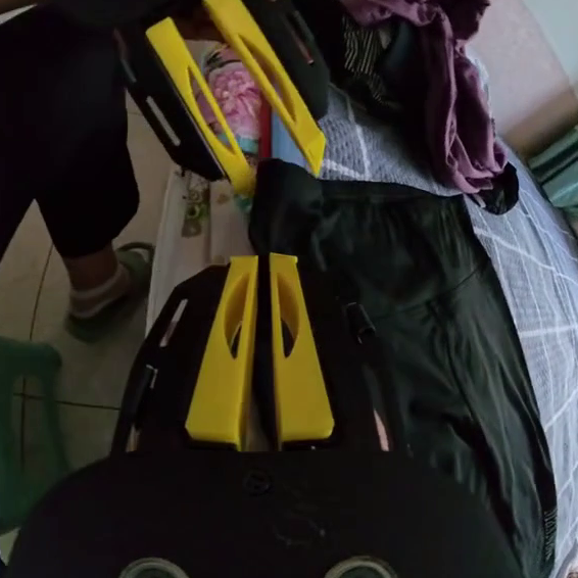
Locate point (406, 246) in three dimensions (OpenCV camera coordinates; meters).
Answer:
(0.133, -0.046, 0.307)

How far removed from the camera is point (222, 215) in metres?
0.240

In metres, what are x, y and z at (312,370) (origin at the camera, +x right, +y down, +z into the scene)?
(0.007, 0.022, 0.075)

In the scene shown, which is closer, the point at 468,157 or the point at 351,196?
the point at 351,196

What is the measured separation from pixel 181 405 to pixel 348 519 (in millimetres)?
45

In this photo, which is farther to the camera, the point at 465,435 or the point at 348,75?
the point at 348,75

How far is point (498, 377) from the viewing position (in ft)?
1.056

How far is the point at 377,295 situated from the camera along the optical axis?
10.33 inches

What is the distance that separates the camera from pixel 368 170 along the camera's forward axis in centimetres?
33.6

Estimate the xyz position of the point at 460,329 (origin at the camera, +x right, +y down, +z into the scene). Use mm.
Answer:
(198, 49, 301)

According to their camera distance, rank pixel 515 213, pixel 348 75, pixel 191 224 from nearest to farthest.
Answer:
1. pixel 191 224
2. pixel 348 75
3. pixel 515 213

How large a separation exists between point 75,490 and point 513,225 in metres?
0.855

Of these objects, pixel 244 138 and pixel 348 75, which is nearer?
pixel 244 138

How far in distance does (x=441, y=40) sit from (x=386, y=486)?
0.511 m

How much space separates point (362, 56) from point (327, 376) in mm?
441

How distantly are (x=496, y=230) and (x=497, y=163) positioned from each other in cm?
13.7

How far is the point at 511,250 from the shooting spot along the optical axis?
0.520 metres

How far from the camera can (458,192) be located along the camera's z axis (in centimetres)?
44.9

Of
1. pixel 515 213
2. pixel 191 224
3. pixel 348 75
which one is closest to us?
pixel 191 224

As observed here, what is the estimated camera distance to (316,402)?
0.224ft

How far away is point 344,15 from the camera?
28.9 cm

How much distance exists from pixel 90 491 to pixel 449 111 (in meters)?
0.508

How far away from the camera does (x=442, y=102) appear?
1.110ft
